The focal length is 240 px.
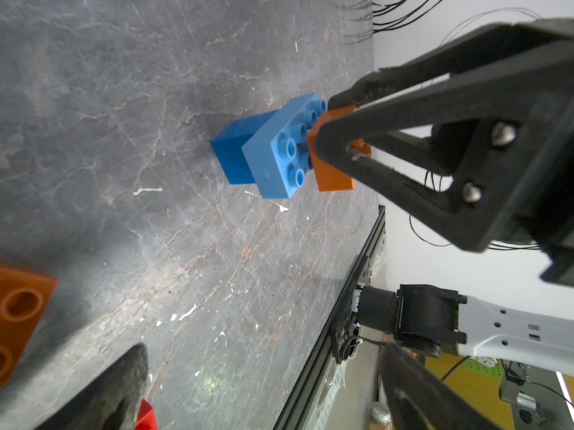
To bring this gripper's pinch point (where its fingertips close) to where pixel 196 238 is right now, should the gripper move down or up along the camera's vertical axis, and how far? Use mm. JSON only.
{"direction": "up", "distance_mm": 38}

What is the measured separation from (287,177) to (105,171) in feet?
0.283

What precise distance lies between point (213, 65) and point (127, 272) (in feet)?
0.423

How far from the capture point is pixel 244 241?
0.615 ft

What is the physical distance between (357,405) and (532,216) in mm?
556

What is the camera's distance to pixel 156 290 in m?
0.125

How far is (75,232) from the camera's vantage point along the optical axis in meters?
0.092

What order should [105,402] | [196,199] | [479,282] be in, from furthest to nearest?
[479,282], [196,199], [105,402]

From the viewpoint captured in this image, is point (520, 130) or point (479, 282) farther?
point (479, 282)

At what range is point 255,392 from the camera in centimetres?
20.9

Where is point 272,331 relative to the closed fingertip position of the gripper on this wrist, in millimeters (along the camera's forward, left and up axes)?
(134, 5, -52)

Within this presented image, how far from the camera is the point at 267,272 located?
21.7cm

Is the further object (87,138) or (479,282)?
(479,282)

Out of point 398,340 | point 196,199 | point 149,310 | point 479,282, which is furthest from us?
point 479,282

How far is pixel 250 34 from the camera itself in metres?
0.183

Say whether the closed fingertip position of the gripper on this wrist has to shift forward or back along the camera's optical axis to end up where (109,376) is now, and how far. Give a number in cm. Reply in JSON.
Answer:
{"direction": "back", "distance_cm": 2.5}

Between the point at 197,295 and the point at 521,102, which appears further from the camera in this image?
the point at 197,295

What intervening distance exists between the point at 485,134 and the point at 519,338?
334 millimetres

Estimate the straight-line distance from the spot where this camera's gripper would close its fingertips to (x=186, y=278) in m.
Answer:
0.071

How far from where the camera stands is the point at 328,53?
0.313 metres

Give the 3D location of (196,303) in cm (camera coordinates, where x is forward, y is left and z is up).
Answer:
(14.9, 5.8, -5.3)

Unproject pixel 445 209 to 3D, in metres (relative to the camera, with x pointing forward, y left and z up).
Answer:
(0.107, -0.064, 0.002)

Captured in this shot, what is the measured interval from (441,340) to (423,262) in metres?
0.383

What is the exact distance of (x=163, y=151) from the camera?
0.125m

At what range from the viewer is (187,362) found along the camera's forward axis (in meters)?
0.144

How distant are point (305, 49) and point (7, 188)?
0.878 ft

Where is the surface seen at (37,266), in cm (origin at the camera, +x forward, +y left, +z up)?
(8.2, 9.6, -1.8)
